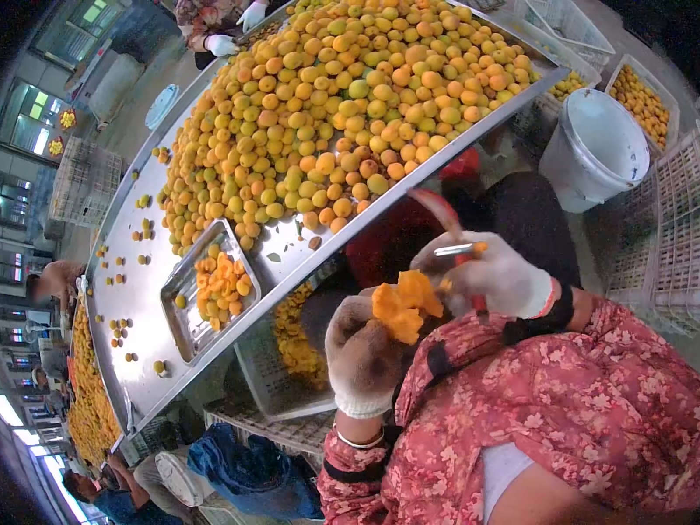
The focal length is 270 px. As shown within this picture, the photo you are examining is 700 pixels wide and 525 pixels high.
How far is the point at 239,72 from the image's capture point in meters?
0.46

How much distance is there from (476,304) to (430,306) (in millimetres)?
73

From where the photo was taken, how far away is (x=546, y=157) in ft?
2.25

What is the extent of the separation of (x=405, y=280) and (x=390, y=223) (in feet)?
1.51

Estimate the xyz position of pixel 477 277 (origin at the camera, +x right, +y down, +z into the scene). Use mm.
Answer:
(103, 12, 201)

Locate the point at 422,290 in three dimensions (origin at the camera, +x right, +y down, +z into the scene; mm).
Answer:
(62, 24, 226)

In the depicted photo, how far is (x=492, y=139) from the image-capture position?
2.686ft

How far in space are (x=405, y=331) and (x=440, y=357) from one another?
178 mm

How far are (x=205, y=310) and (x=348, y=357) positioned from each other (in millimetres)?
540

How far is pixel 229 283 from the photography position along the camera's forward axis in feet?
1.91

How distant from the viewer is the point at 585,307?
20.9 centimetres

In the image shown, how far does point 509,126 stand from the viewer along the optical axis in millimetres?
750

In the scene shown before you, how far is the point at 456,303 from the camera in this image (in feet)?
0.86

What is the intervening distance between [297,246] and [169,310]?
478 millimetres

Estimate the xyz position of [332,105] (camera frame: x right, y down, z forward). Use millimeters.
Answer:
(-46, -359, 541)

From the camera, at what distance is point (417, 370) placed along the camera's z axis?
0.40m

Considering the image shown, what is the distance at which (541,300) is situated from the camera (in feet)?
0.71
